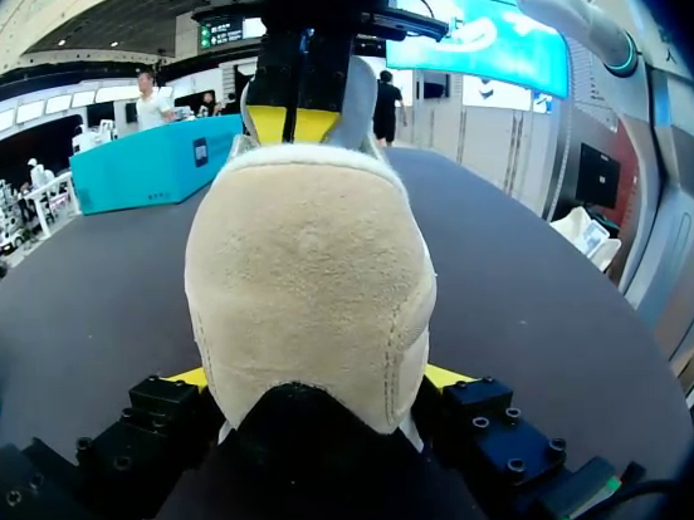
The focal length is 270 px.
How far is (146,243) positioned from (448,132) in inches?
223.40

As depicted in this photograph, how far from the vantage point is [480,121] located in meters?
3.600

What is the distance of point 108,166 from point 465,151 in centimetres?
509.3

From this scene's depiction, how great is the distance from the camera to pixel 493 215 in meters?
0.374

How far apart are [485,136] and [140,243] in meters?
4.641

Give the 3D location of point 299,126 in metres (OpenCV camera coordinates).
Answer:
(-0.020, -0.061, 0.109)

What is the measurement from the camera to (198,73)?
5065 mm

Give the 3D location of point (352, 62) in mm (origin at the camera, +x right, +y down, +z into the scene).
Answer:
(6, -105, 113)

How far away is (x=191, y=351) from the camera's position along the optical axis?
141 mm

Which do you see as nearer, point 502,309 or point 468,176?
point 502,309

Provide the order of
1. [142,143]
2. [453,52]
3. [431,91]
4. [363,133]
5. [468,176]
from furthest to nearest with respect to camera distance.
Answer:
[431,91] > [453,52] > [468,176] > [142,143] > [363,133]

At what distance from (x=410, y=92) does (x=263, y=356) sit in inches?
261.93

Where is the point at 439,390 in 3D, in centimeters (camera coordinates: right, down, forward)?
(3.2, 4.4, 7.9)

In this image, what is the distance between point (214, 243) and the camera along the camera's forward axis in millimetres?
58

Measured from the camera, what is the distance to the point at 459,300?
199mm

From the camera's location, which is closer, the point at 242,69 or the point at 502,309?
the point at 502,309

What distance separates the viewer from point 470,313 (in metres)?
0.187

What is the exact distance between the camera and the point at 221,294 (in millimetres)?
59

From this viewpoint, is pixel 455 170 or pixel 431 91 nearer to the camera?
pixel 455 170

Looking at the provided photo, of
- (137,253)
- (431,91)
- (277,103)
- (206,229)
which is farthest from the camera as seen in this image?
(431,91)

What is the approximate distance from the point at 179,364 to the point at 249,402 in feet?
0.351

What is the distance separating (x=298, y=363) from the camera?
0.196ft

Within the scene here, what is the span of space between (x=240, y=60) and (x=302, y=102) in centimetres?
771.7
